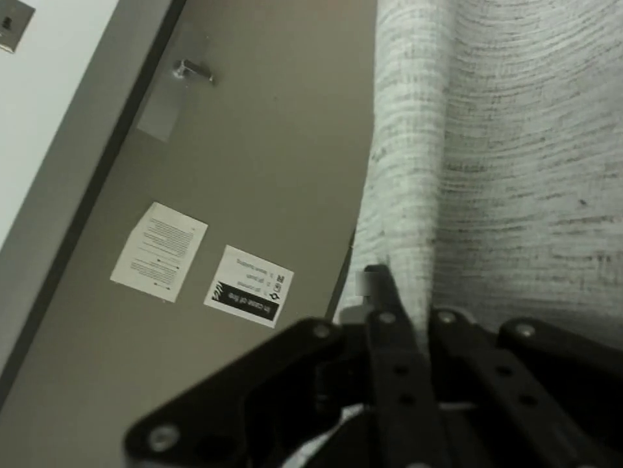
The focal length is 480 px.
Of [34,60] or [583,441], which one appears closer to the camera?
[583,441]

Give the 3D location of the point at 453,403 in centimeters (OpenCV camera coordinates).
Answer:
(2.9, 3.5, 10.0)

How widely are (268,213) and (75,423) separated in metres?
0.938

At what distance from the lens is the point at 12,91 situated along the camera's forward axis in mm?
1057

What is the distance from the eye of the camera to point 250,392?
9.7cm

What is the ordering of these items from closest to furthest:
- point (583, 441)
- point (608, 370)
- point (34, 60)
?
1. point (583, 441)
2. point (608, 370)
3. point (34, 60)

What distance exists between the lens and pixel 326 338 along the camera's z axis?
117mm

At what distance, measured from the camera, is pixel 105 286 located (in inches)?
60.04

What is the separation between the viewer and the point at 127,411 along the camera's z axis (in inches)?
61.12

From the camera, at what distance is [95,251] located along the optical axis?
1.513 meters

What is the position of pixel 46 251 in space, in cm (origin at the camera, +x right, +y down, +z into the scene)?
(-79.1, 5.3, 140.0)

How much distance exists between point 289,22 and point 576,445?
1.908 metres

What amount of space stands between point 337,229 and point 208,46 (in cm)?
82.2

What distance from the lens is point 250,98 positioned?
5.690ft

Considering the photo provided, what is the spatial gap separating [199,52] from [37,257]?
2.842ft

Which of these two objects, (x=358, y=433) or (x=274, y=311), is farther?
(x=274, y=311)

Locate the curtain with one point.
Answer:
[410, 149]

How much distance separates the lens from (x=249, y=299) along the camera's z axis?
1.729 metres
